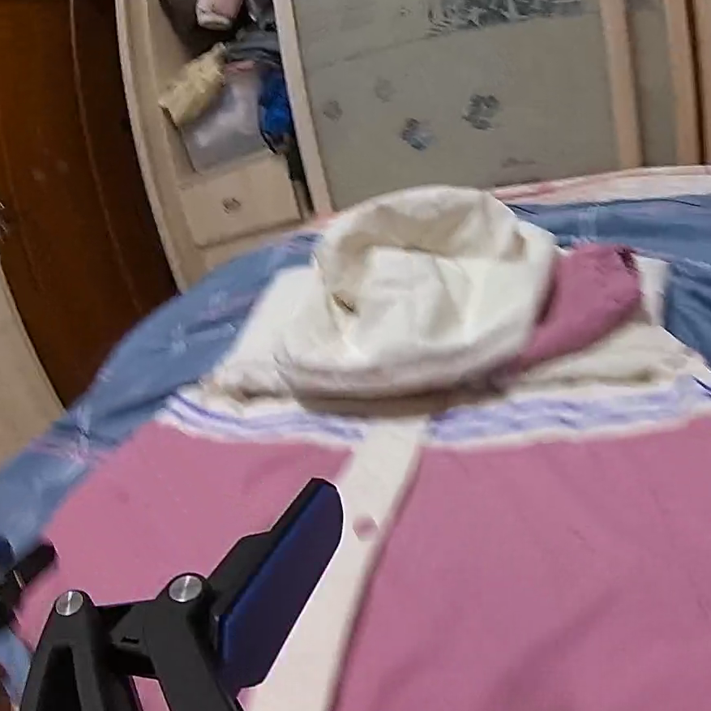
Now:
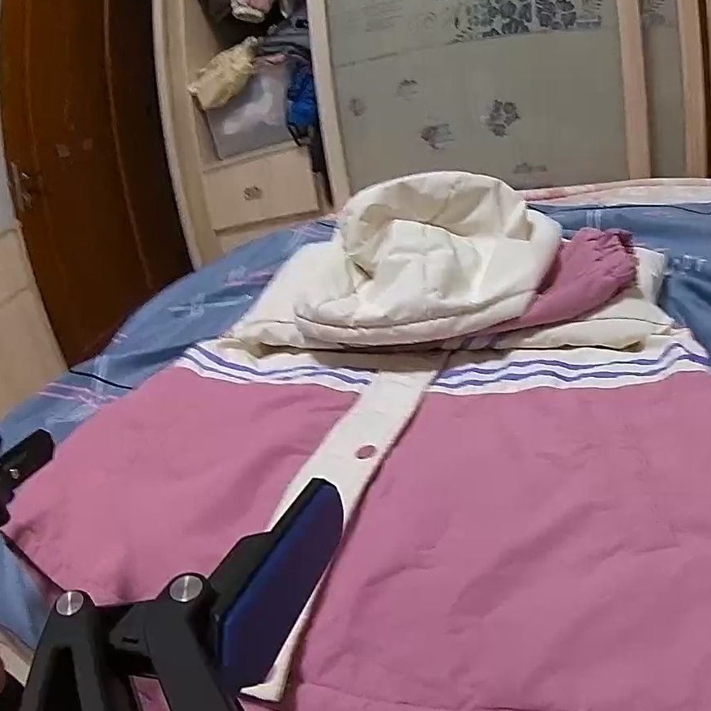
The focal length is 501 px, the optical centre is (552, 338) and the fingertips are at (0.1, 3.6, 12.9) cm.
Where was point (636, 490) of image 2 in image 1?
[662, 567]
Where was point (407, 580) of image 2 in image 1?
[427, 679]
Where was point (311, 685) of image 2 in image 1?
out of view
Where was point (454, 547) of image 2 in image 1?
[473, 645]
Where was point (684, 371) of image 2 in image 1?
[703, 413]
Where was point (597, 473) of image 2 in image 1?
[619, 549]
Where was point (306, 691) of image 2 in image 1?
out of view
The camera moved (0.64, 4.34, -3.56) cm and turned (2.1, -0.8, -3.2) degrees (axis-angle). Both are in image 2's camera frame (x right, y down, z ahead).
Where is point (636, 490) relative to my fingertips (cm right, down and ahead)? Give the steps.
In image 1: (662, 567)
Lens distortion: too large to triangulate
Estimated depth ≈ 26.1 cm
Right of the camera ≈ 4.5 cm
Down from the camera ≈ 8.3 cm
Offset = (right, down, depth) - fingertips = (4.5, 8.3, 26.1) - (0.1, 3.6, 12.9) = (4.4, 4.7, 13.2) cm
Between the fingers? no
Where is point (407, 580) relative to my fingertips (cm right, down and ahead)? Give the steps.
In image 1: (427, 679)
Lens distortion: too large to triangulate
Estimated depth ≈ 21.5 cm
Right of the camera ≈ -7.1 cm
Down from the camera ≈ 11.7 cm
Offset = (right, down, depth) - fingertips = (-7.1, 11.7, 21.5) - (0.1, 3.6, 12.9) = (-7.2, 8.1, 8.6) cm
Between the fingers? no
